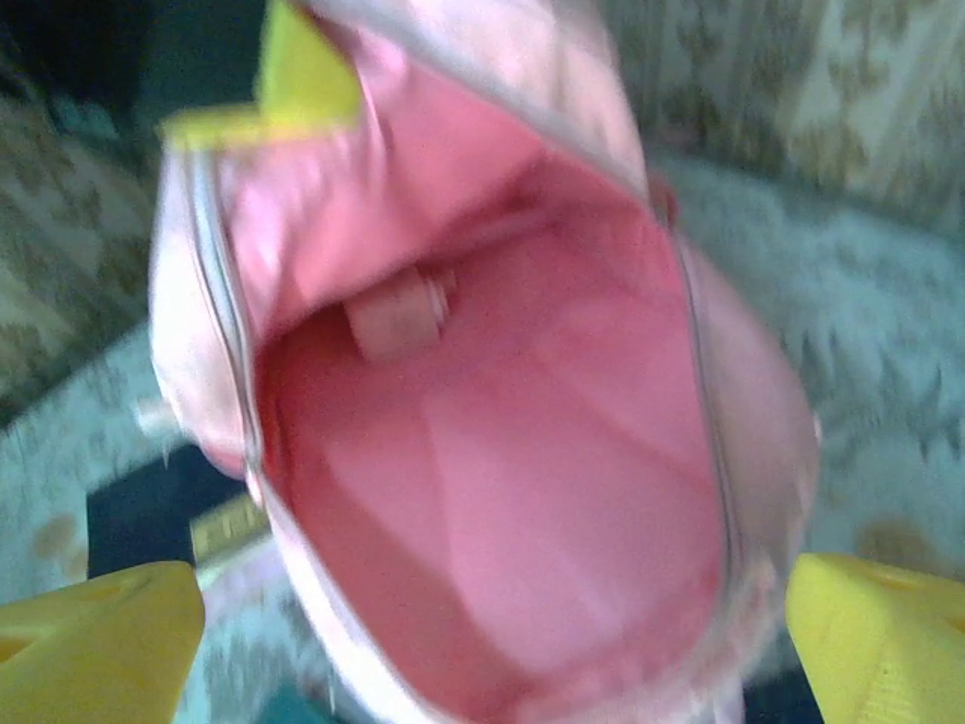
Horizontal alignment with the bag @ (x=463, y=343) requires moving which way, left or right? Looks like left.
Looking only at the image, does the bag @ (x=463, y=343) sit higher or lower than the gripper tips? The bag @ (x=463, y=343) is higher in the image.
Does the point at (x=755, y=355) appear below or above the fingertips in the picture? In the picture, the point at (x=755, y=355) is above the fingertips.
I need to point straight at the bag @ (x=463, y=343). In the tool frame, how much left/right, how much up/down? Go 16 mm to the left and 97 mm down.
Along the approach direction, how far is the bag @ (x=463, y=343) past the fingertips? Roughly 323 mm.
